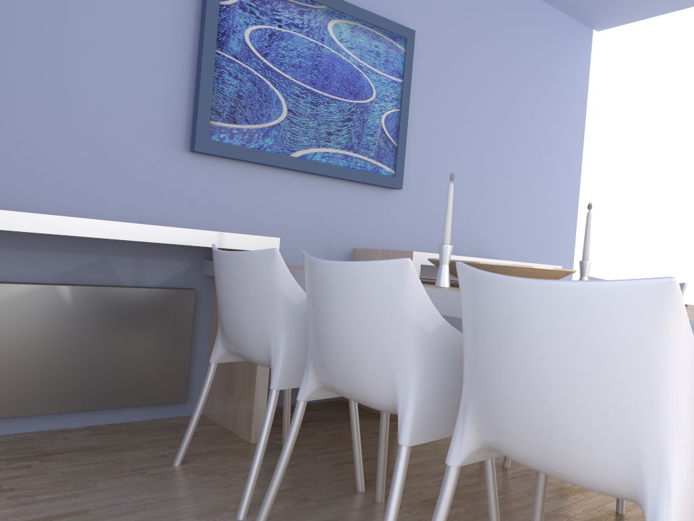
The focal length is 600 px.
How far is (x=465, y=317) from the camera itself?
1220 mm

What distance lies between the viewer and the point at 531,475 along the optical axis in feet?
7.62

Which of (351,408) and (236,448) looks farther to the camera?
(236,448)

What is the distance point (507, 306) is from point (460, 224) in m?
2.80

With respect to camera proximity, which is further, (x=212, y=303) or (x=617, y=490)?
(x=212, y=303)

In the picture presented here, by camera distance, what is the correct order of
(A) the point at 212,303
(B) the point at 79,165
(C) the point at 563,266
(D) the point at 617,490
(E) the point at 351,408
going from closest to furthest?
1. (D) the point at 617,490
2. (E) the point at 351,408
3. (B) the point at 79,165
4. (A) the point at 212,303
5. (C) the point at 563,266

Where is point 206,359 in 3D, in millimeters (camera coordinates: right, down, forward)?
(-655, 462, 2798)

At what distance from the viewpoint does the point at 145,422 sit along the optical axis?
2594 millimetres

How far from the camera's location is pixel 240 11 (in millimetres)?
2736

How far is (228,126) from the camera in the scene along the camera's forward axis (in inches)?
107

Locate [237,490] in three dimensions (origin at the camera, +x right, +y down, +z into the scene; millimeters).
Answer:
(-356, 746, 1953)

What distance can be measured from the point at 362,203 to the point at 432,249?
0.62 meters

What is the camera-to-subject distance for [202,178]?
8.99 feet

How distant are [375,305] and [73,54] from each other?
5.77ft

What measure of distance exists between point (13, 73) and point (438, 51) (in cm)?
233

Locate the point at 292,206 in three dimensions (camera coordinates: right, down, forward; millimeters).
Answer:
(-276, -273, 3043)

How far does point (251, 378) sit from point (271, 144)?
111 cm

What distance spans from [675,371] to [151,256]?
85.5 inches

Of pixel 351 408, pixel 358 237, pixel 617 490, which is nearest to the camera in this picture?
pixel 617 490

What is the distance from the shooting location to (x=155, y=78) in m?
2.58

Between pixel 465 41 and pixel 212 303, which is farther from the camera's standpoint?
pixel 465 41

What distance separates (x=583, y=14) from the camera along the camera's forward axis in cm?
440

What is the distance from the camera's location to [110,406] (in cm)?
246
